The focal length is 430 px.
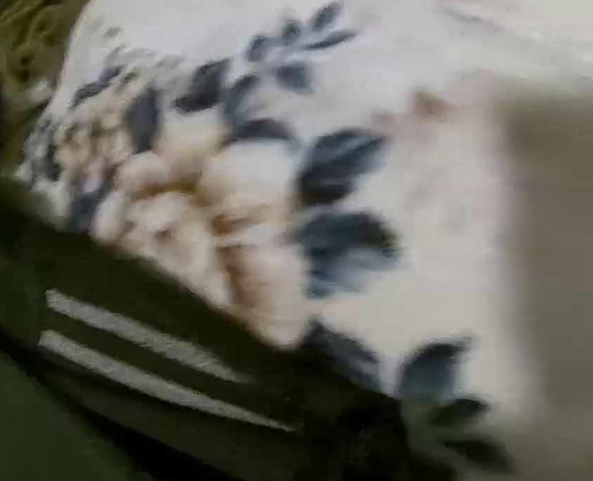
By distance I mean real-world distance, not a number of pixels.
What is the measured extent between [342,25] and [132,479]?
0.180 m

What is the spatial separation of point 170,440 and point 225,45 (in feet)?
0.477

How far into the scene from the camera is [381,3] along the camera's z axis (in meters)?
0.128

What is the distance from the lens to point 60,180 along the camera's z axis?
19.1 centimetres

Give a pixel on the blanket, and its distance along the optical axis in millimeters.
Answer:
(580, 54), 98 millimeters

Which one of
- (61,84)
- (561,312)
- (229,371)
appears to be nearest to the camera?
(561,312)

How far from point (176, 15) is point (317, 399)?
16.5 centimetres

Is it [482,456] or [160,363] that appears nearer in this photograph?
[482,456]

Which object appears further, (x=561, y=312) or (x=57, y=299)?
(x=57, y=299)

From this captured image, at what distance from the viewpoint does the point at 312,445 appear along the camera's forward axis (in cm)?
12.0

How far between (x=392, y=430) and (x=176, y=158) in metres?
0.121

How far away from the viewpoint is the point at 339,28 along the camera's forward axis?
5.25 inches

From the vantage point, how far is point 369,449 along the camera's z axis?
0.341 ft

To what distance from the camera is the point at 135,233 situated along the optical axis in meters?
0.163

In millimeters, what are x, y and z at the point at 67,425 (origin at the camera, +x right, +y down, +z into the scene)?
(-105, 74, 160)

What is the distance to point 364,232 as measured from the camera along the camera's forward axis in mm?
122

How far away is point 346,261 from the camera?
0.405 feet

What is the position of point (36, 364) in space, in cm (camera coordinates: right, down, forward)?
(-12.9, 5.2, 17.7)
